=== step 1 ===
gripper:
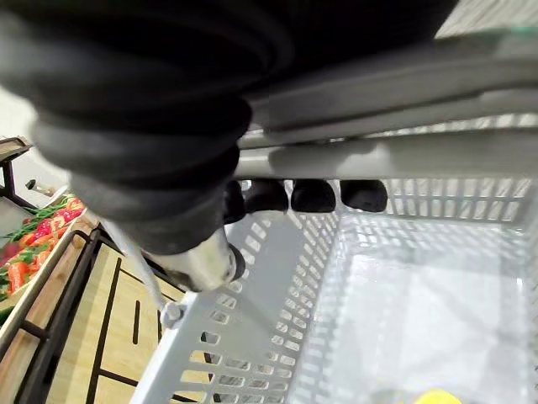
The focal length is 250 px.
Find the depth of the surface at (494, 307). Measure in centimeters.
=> around 25.1 cm
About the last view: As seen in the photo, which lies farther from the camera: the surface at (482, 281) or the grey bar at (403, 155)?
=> the surface at (482, 281)
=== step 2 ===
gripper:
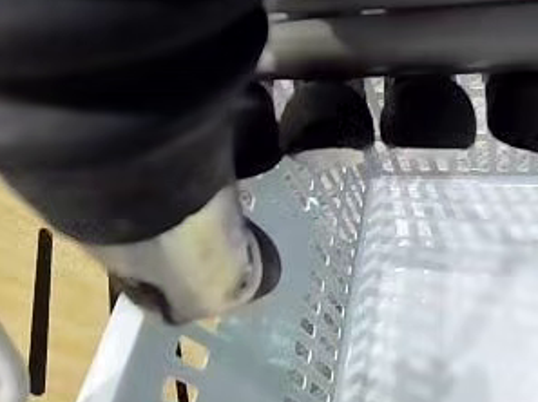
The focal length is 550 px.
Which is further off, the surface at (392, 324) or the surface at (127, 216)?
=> the surface at (392, 324)
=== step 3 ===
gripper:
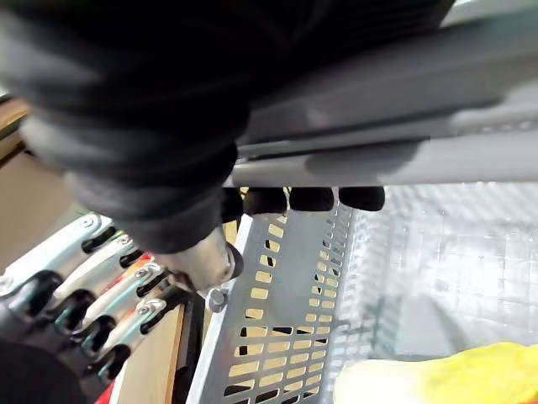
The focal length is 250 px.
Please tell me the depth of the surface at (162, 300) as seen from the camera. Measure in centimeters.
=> around 18.5 cm
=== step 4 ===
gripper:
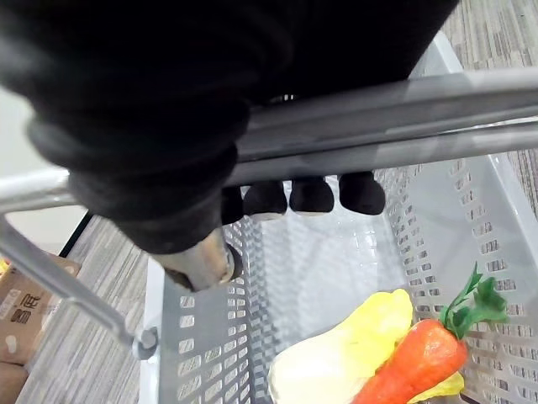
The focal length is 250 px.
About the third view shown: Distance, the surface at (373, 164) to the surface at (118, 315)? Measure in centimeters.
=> around 18.3 cm
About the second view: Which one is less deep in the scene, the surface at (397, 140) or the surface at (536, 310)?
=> the surface at (397, 140)
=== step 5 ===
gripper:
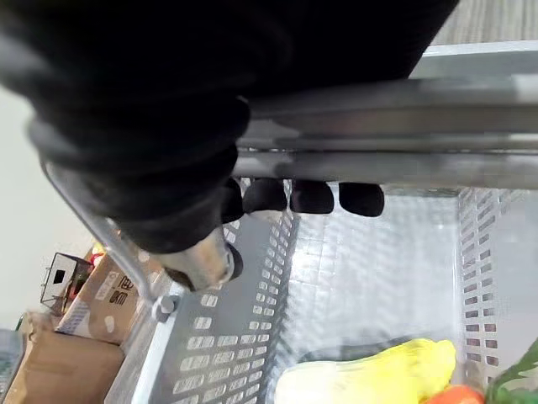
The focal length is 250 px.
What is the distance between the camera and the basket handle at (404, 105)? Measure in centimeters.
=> around 6.5 cm
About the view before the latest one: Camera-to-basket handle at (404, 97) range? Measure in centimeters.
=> around 6.9 cm
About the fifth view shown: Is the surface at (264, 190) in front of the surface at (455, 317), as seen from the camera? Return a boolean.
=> true
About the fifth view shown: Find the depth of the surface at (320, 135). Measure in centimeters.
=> around 7.8 cm
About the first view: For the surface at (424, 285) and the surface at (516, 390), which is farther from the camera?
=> the surface at (424, 285)
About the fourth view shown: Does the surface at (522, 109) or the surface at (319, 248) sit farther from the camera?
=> the surface at (319, 248)
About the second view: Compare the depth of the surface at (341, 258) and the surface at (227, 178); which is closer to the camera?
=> the surface at (227, 178)
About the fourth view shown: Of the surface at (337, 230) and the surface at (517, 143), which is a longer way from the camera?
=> the surface at (337, 230)
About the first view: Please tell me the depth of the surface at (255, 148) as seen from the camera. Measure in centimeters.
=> around 9.4 cm
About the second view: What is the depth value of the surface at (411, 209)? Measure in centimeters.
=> around 38.1 cm
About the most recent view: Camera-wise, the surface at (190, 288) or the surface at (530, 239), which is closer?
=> the surface at (190, 288)
